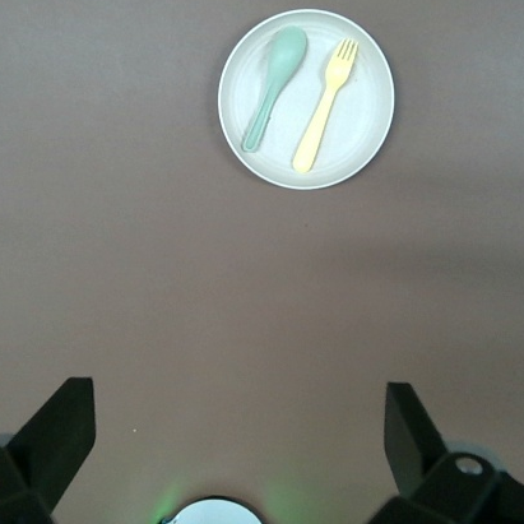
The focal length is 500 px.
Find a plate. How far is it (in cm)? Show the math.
Pixel: (360, 121)
Edges: (305, 9), (305, 189)
Size in the image = 189 - 9 = 180 px
Actual size ≈ 20.2 cm
Distance = focal length × actual size / size in the image = 500 × 20.2 / 180 = 56.1 cm
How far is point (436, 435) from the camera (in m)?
0.12
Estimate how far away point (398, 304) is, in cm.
63.7
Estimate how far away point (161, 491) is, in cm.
71.4
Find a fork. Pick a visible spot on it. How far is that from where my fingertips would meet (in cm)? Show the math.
Where the fingertips would meet: at (240, 410), depth ≈ 16.4 cm
Fork: at (342, 59), depth ≈ 55.6 cm
Ahead = object depth - fingertip depth = 55.6 - 16.4 = 39.2 cm
Right of the fingertips ≈ 9.0 cm
Down from the fingertips ≈ -24.8 cm
Total distance = √(ahead² + right² + down²) = √(39.2² + 9.0² + (-24.8)²) = 47.3 cm
